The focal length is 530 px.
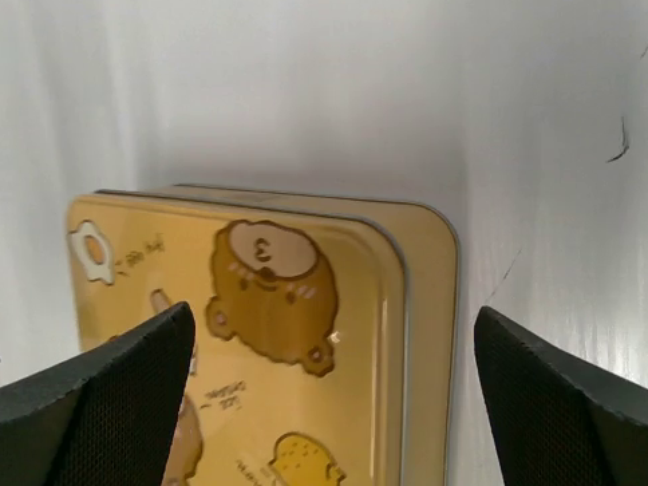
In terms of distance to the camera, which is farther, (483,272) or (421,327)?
(483,272)

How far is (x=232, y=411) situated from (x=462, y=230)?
4.57 inches

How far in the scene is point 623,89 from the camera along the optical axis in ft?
0.539

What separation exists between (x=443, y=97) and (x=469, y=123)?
0.015 m

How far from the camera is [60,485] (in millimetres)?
81

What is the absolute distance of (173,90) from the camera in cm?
28.4

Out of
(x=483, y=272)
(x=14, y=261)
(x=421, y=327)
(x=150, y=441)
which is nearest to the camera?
(x=150, y=441)

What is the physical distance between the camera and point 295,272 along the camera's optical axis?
0.178 m

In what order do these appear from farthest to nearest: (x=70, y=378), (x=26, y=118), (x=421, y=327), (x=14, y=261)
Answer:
(x=14, y=261)
(x=26, y=118)
(x=421, y=327)
(x=70, y=378)

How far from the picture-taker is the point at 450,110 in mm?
198

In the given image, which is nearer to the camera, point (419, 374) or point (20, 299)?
point (419, 374)

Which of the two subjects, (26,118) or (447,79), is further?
(26,118)

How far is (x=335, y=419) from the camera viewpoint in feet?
0.584

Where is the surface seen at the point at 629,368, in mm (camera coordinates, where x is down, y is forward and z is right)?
(44, 177, 107)

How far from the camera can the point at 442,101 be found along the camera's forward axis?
199mm

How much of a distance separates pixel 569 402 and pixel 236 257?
132 millimetres

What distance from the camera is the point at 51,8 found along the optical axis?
0.335 metres

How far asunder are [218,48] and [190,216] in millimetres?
101

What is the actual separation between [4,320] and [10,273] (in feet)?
0.164

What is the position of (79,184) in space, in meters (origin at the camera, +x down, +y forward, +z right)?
(-0.039, 0.351, -0.161)

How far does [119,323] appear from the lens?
24.6 centimetres

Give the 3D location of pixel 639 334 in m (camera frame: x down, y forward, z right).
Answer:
(0.031, 0.173, 0.108)
